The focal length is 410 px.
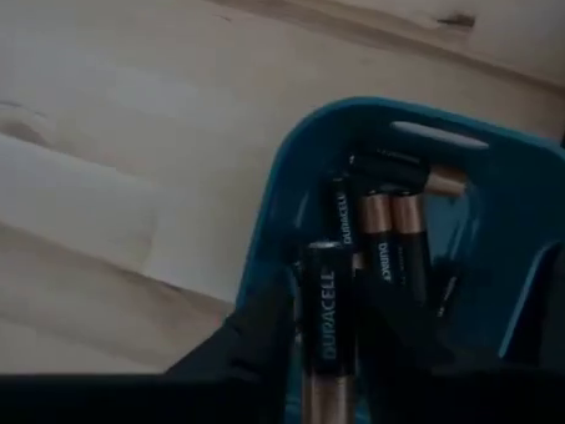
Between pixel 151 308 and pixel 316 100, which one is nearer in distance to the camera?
pixel 316 100

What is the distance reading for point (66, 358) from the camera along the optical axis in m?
0.207

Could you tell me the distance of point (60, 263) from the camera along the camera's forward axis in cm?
19.9

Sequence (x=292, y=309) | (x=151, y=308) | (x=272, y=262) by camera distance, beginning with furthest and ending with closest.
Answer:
(x=151, y=308), (x=272, y=262), (x=292, y=309)

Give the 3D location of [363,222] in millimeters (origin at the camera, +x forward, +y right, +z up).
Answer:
(164, 32, -4)

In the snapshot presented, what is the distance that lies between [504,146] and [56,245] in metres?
0.196

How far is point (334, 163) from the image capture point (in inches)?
6.95

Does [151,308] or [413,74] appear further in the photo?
[151,308]

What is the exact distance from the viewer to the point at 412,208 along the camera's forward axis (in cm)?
16.1

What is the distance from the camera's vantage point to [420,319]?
73mm

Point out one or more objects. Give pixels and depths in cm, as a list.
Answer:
- blue tray [551,192]: 13.6 cm

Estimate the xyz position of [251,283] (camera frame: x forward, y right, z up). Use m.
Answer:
(0.137, -0.011, -0.024)

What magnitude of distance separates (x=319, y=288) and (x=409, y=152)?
0.329ft

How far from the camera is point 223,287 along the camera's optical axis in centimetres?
19.6

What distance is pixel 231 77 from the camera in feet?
0.590

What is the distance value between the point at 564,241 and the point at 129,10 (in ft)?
0.635

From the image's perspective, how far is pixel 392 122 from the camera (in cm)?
13.9
